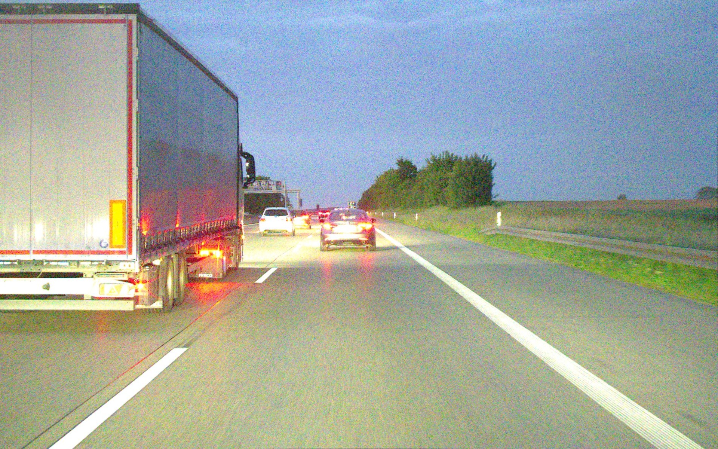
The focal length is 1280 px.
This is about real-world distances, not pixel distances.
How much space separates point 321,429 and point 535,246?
112ft

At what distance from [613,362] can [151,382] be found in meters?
4.60

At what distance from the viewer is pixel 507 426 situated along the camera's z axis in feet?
29.7

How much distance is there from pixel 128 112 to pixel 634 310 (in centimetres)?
865

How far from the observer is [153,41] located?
15581mm

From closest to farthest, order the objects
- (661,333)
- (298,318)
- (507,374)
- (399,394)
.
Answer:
(399,394) < (507,374) < (661,333) < (298,318)

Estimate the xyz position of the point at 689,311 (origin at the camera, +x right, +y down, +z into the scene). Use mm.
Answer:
(4878, 1335, 18796)

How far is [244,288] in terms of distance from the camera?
24.3 m

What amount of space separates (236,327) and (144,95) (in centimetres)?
330

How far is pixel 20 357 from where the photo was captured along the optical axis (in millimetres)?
13485

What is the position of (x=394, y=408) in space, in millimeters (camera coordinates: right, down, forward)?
(297, 1453, 9957)

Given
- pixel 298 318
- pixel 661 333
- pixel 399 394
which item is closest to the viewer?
pixel 399 394

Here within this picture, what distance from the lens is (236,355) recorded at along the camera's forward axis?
1343cm

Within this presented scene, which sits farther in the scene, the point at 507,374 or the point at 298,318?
the point at 298,318

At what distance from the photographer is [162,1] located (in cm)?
1418

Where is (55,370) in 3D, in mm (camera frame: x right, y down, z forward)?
(-2873, 1429, 12246)

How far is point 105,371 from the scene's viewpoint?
12.0 metres

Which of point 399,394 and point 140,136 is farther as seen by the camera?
point 140,136

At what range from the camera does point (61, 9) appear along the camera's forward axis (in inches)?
548

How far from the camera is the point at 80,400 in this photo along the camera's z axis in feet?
33.7

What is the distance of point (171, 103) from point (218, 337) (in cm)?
355

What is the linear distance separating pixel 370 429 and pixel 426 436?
47 centimetres
